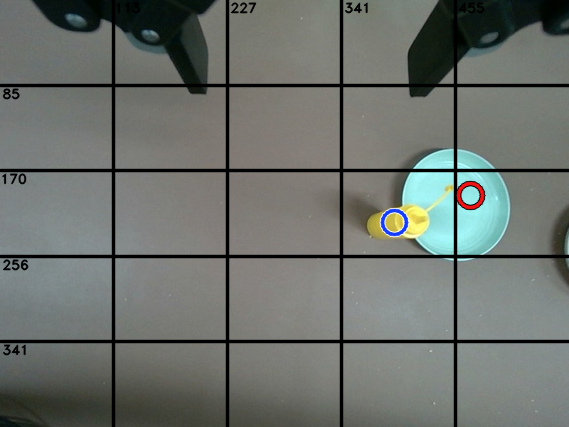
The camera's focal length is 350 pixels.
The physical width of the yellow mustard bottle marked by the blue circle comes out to 4.5 cm.
